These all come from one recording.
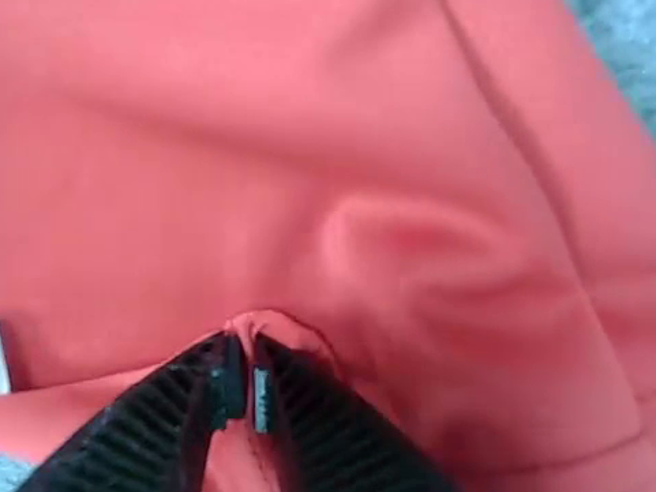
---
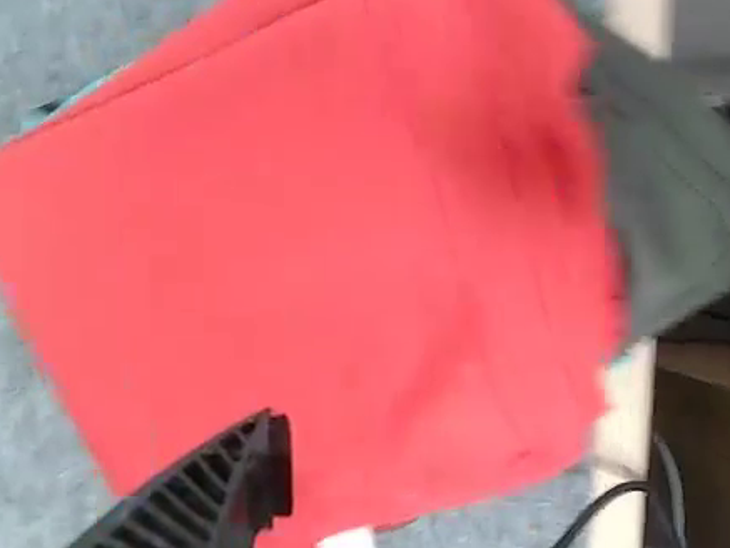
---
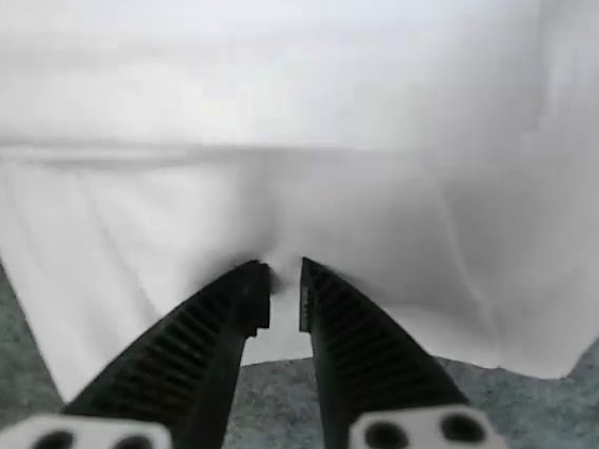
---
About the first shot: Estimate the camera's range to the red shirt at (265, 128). 4.2 inches from the camera.
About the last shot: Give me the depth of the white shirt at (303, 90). Depth: 4.0 inches.
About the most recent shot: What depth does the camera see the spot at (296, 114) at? About 4.1 inches.
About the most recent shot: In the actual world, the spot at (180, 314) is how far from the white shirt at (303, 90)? Estimated: 2.2 inches.
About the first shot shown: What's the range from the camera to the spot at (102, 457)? Around 3.6 inches.
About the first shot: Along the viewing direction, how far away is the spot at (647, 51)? 4.0 inches from the camera.
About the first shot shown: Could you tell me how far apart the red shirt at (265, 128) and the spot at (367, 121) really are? I'd say 0.7 inches.
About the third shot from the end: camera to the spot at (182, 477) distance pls Roughly 3.7 inches from the viewpoint.
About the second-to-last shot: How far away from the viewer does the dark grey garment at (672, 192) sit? The depth is 9.0 inches.
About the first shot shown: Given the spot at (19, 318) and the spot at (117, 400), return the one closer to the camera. That would be the spot at (117, 400).
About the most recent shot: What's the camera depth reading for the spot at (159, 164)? 4.4 inches or so.
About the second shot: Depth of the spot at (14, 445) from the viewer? I'd say 10.3 inches.
